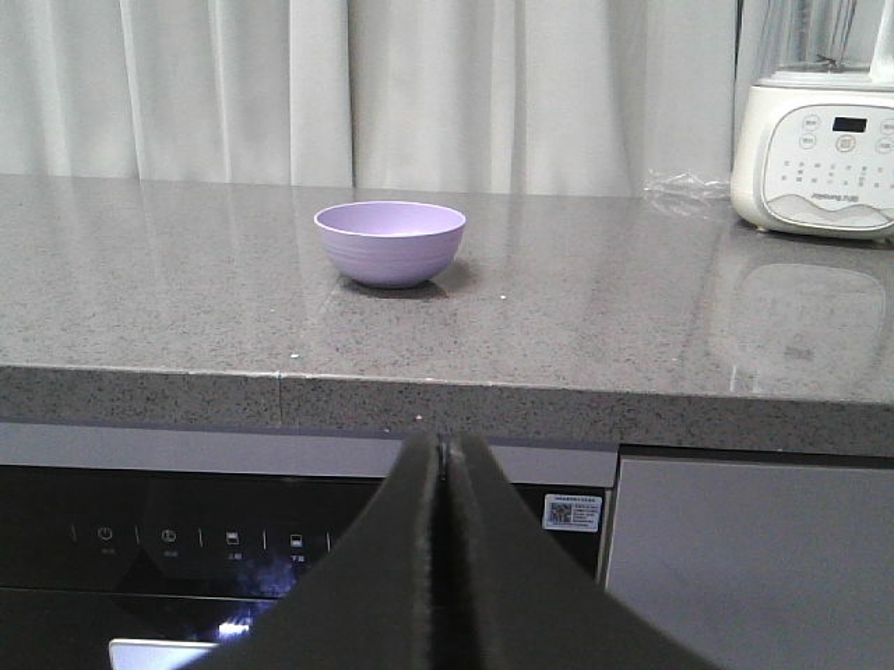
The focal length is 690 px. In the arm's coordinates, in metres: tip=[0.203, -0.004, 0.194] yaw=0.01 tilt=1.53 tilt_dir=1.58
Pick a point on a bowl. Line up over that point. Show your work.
Bowl: pixel (386, 243)
Going straight down, the gripper lands: below the picture
Gap right in the picture ~ -0.040 m
Gap up in the picture ~ 0.430 m
Picture right, in the arm's axes = (cos(yaw), sin(yaw)) = (cos(0.01), sin(0.01)) = (1.000, 0.010)
Picture up, in the arm's axes = (-sin(yaw), cos(yaw)) = (-0.010, 1.000)
Move = gap right * picture right + gap up * picture up = -0.040 * (1.000, 0.010) + 0.430 * (-0.010, 1.000) = (-0.044, 0.430) m
New position = tip + move = (0.203, -0.004) + (-0.044, 0.430) = (0.159, 0.426) m
Distance to move = sqrt((-0.044)**2 + 0.430**2) = 0.432 m
Lined up already (within 0.02 m)? 0.432 >= 0.02, so no
